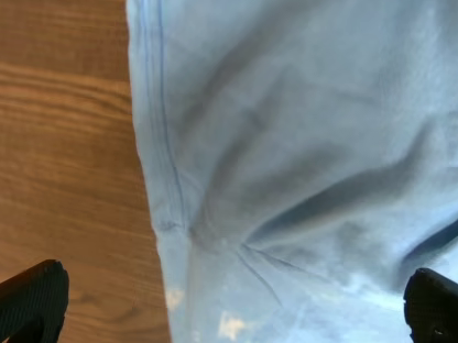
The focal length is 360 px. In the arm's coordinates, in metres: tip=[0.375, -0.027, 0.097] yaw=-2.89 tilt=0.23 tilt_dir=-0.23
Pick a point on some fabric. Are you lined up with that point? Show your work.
Fabric: at (361, 92)
Spot straight below the gripper: (277, 153)
Offset right in the image ≈ 0.040 m
Offset up in the image ≈ 0.034 m
Image right, in the arm's axes = (cos(yaw), sin(yaw)) = (cos(-2.89), sin(-2.89)) = (-0.969, -0.249)
Image up, in the arm's axes = (-sin(yaw), cos(yaw)) = (0.249, -0.969)
Move = offset right × image right + offset up × image up = 0.040 × (-0.969, -0.249) + 0.034 × (0.249, -0.969) = (-0.030, -0.043) m
New position = tip + move = (0.375, -0.027) + (-0.030, -0.043) = (0.345, -0.070) m
Distance to move = √((-0.030)² + (-0.043)²) = 0.052 m
Lined up (within 0.02 m)? 0.052 ≥ 0.02, so no
